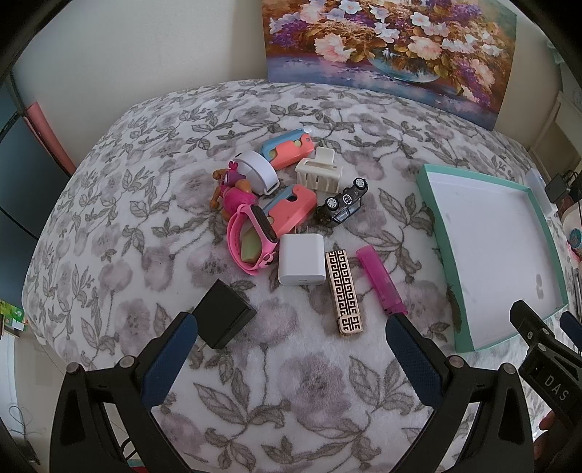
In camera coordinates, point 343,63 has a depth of 0.347m.
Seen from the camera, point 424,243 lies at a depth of 0.221m.
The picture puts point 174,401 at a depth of 0.163m.
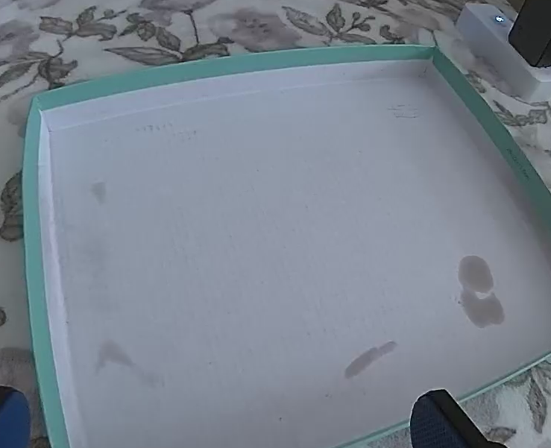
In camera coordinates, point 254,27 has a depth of 0.350m.
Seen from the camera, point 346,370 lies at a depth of 0.204m.
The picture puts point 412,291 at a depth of 0.232m.
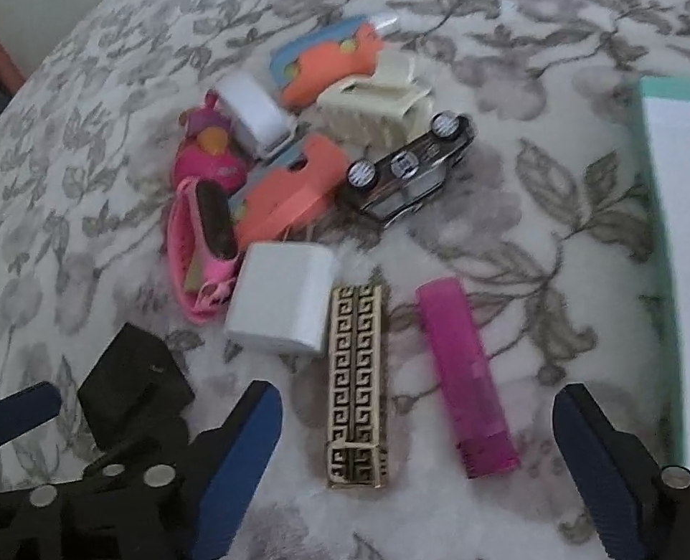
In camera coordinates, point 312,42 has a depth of 0.237m.
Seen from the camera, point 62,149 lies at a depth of 0.348m.
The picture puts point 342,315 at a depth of 0.176m.
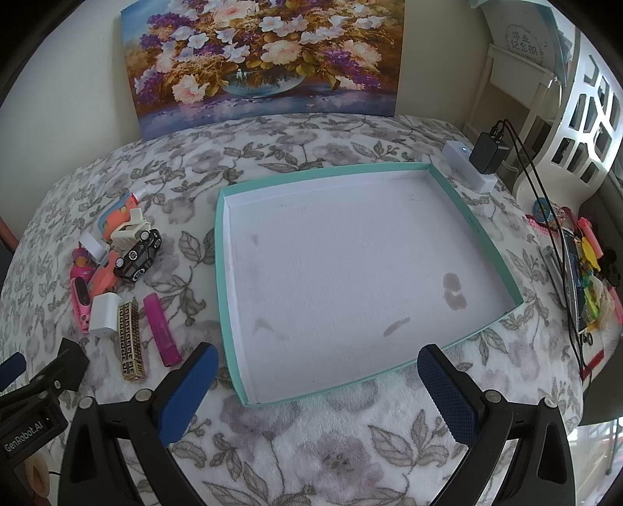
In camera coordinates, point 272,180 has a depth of 0.262m.
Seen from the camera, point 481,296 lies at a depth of 0.220m.
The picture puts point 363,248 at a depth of 0.245m.
